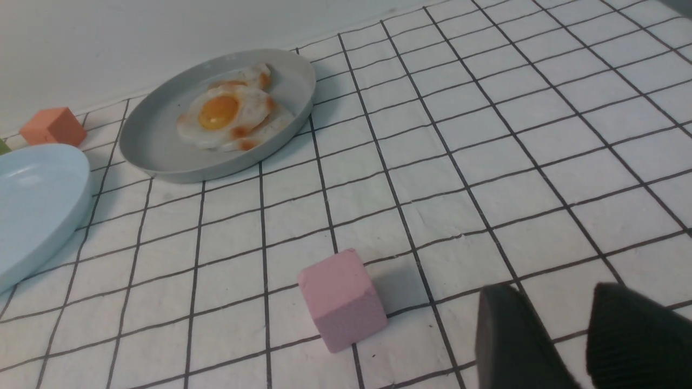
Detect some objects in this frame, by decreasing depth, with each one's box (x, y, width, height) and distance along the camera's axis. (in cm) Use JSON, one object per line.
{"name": "fried egg", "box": [208, 63, 63, 27], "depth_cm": 48.1}
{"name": "orange block", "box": [20, 108, 67, 38], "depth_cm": 47.2}
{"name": "gray plate", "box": [118, 49, 198, 134], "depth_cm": 45.5}
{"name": "light blue plate", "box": [0, 144, 91, 149], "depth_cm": 44.1}
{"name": "fried egg", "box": [176, 85, 100, 64], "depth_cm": 42.8}
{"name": "fried egg", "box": [217, 104, 77, 47], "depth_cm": 42.5}
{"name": "pink block", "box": [298, 249, 90, 104], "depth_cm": 24.5}

